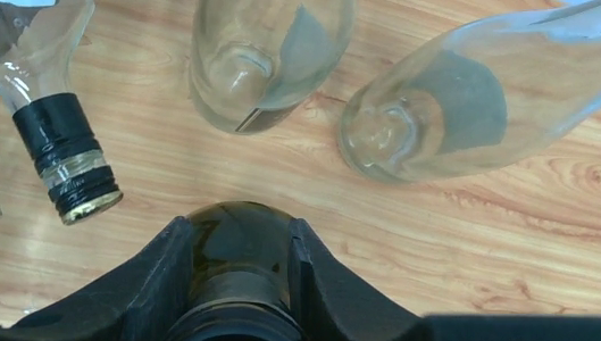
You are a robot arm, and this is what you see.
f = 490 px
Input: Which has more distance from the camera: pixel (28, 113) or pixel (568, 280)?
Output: Pixel (568, 280)
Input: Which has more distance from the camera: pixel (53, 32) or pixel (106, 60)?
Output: Pixel (106, 60)
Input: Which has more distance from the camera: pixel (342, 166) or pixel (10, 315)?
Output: Pixel (342, 166)
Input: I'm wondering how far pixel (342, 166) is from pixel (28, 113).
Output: 25.0 centimeters
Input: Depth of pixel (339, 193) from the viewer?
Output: 39.6 centimeters
